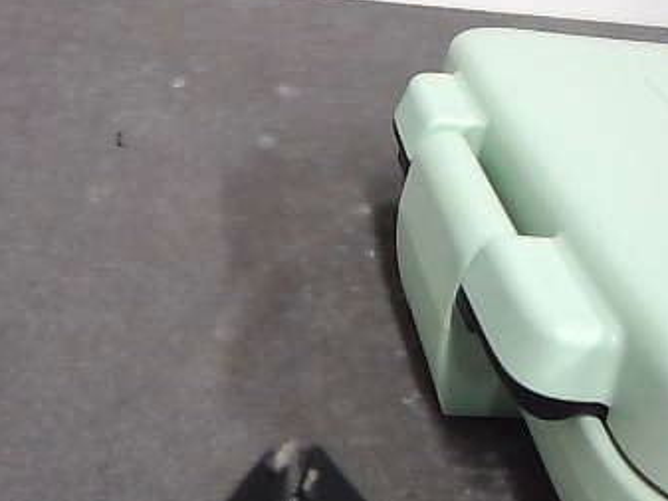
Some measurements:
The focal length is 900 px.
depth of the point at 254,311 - 343 millimetres.
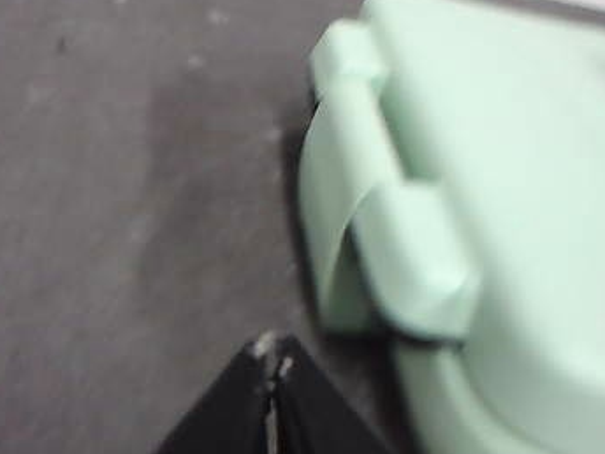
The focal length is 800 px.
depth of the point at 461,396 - 238 millimetres.
